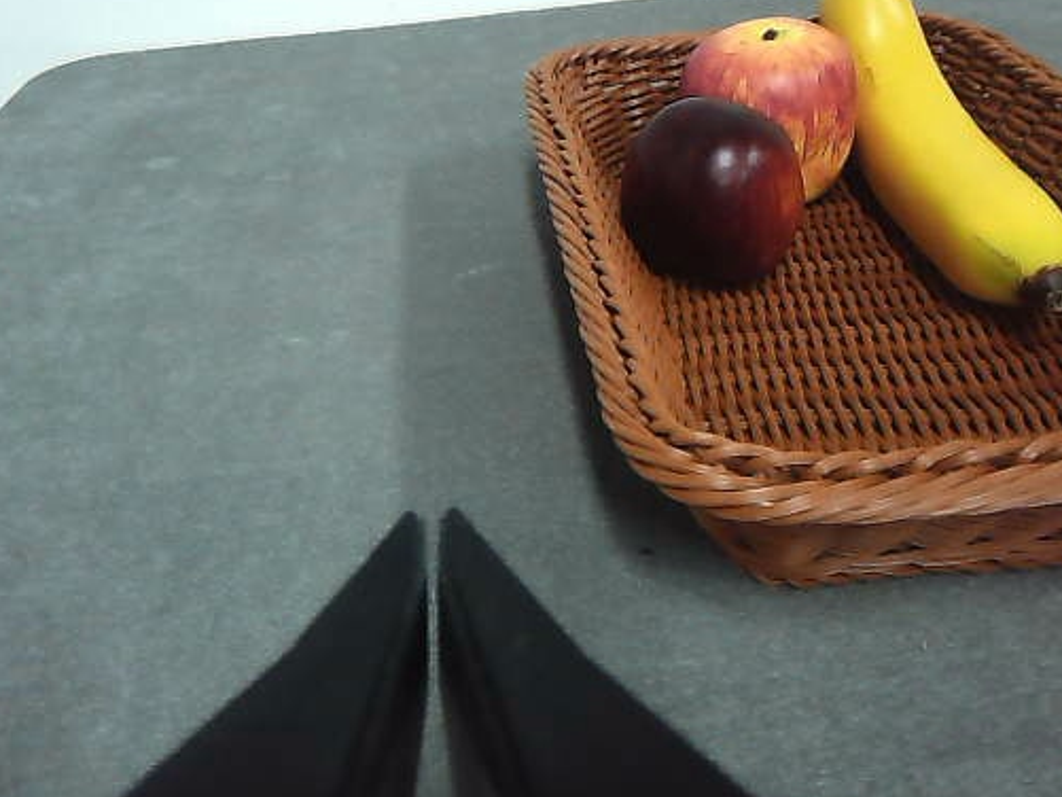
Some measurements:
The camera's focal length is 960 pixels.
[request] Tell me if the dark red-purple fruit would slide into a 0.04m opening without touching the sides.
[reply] No.
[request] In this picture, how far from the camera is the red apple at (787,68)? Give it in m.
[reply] Approximately 0.359m.
